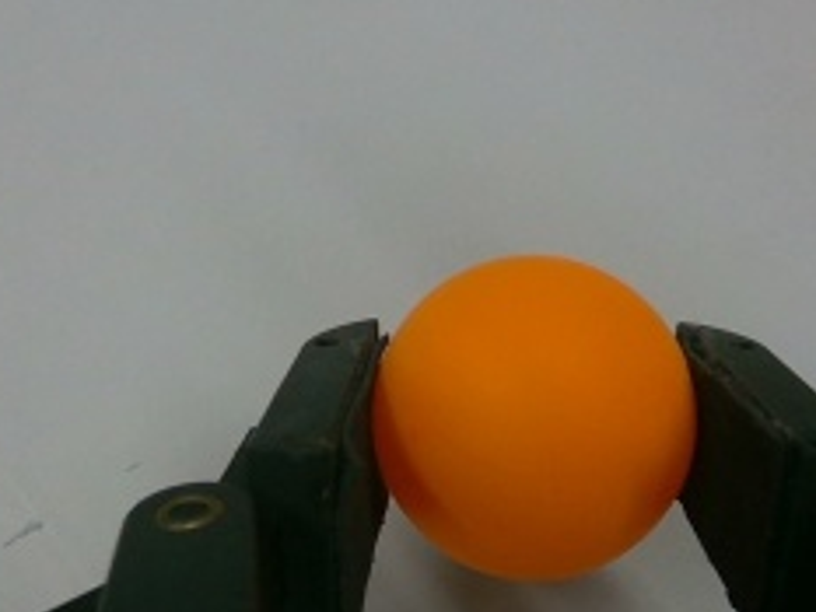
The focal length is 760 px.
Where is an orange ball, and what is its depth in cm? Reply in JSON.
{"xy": [534, 417], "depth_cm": 7.4}
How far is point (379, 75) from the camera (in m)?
0.171
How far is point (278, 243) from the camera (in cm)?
15.1
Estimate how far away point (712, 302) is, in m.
0.153
